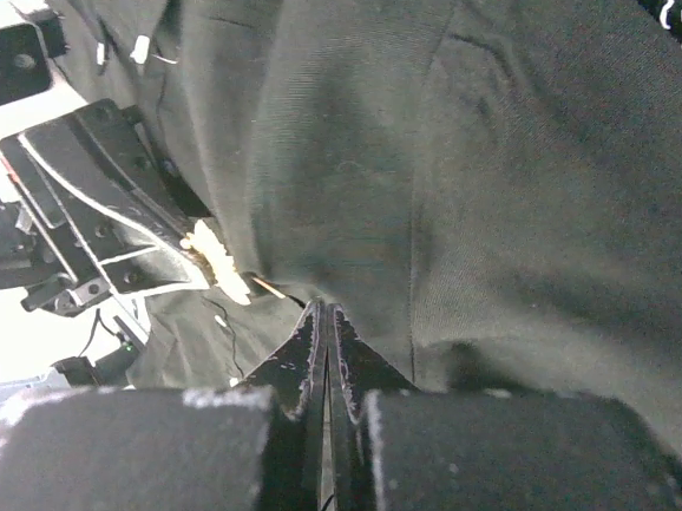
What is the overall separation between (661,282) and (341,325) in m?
0.085

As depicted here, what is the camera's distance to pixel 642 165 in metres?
0.113

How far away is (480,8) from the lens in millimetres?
121

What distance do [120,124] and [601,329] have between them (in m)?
0.250

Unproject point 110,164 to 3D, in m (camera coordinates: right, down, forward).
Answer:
(-0.121, -0.048, 0.238)

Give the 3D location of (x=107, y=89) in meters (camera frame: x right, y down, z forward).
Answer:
(-0.156, -0.111, 0.302)

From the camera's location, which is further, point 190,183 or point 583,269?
point 190,183

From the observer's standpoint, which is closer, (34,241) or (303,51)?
(303,51)

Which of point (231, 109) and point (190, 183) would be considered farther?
point (190, 183)

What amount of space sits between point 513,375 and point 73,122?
0.801ft

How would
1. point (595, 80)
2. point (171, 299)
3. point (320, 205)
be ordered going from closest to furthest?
point (595, 80) → point (320, 205) → point (171, 299)

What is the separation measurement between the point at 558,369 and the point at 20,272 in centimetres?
32.8

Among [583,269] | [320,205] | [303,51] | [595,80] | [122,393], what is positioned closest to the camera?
[122,393]

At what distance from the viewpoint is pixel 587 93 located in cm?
11.7

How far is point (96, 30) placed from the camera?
0.256 metres

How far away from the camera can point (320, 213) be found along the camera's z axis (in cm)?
18.1

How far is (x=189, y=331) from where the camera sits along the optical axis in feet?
1.523

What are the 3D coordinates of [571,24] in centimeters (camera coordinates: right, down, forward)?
(5.7, -5.8, 11.5)

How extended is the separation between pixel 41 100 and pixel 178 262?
13.9cm

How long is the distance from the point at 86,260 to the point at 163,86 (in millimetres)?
110

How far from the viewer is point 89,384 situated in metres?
0.656

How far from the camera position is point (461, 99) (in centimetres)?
13.3

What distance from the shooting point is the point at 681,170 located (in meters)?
0.108
